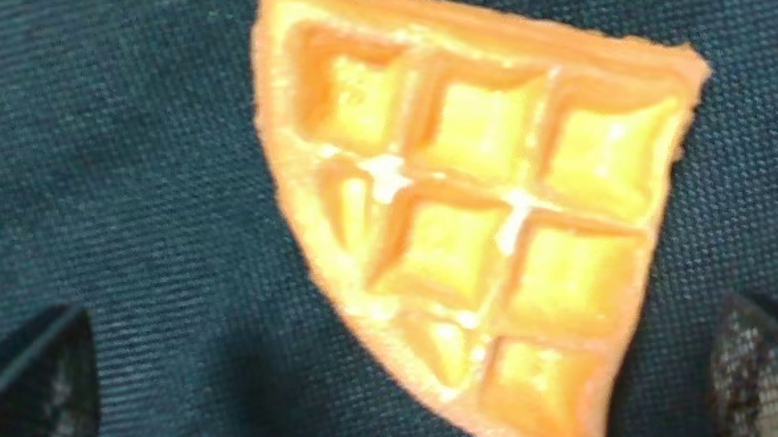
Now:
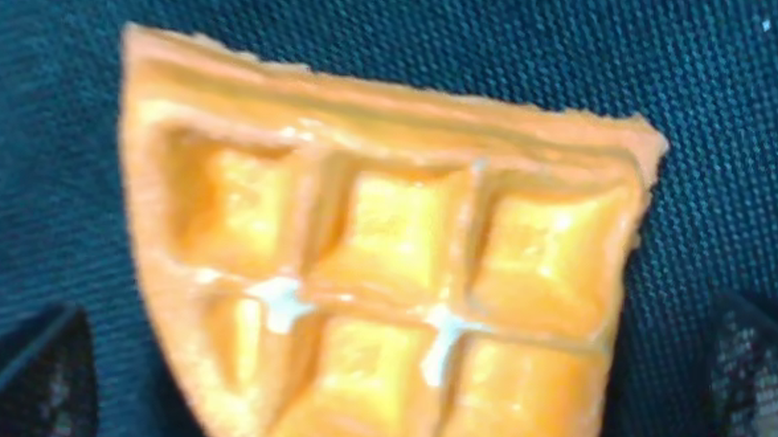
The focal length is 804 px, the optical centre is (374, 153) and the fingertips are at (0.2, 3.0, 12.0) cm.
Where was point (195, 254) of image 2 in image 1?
[317, 134]
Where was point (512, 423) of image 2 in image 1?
[567, 294]
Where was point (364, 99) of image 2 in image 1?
[456, 17]
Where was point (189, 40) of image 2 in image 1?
out of view
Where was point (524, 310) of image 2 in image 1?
[584, 198]
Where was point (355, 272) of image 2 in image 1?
[445, 159]
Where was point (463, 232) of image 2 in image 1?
[539, 126]
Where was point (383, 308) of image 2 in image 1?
[468, 187]
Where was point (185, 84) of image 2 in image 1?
out of view
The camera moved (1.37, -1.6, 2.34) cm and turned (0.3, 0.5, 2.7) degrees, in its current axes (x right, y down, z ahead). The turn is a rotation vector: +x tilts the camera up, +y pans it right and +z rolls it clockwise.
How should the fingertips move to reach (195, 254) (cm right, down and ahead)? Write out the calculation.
Same point in image 1: (317, 134)
Lens distortion: small
Corrected for the turn = (317, 134) rotated by (-0.3, -0.5, -2.7) degrees = (309, 141)
Shift in x = 309 - 195 = 114 px
Pixels from centre = 309 - 374 = -65 px
Depth = (focal length * move right - pixels from centre * move ahead) / shift = (804 * 1.37 - (-65) * 2.34) / 114 = (1101.48 - (-152.1)) / 114 = 1253.58 / 114 = 11.0 cm
Right of the camera = (x - centre x) * depth / focal length = (195 - 374) * 11.0 / 804 = -2.4 cm
Down from the camera = (y - centre y) * depth / focal length = (254 - 153) * 11.0 / 804 = 1.4 cm
From the fingertips = (right, down, depth) - fingertips = (-2.4, 1.4, 11.0) - (0.2, 3.0, 12.0) = (-2.6, -1.6, -1.0) cm
Would closing now pinch that exact spot? no
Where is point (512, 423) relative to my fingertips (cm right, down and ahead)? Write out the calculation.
Same point in image 1: (567, 294)
Lens distortion: small
Corrected for the turn = (567, 294) rotated by (-0.3, -0.5, -2.7) degrees = (566, 289)
Shift in y = 289 - 423 = -134 px
Pixels from centre = 289 - 153 = 136 px
Depth = (focal length * move down - pixels from centre * move ahead) / shift = (804 * (-1.6) - 136 * 2.34) / (-134) = (-1286.4 - 318.24) / (-134) = -1604.64 / (-134) = 12.0 cm
Right of the camera = (x - centre x) * depth / focal length = (512 - 374) * 12.0 / 804 = 2.1 cm
Down from the camera = (y - centre y) * depth / focal length = (423 - 153) * 12.0 / 804 = 4.0 cm
From the fingertips = (right, down, depth) - fingertips = (2.1, 4.0, 12.0) - (0.2, 3.0, 12.0) = (1.9, 1.0, 0.0) cm
Would closing now pinch that exact spot? yes
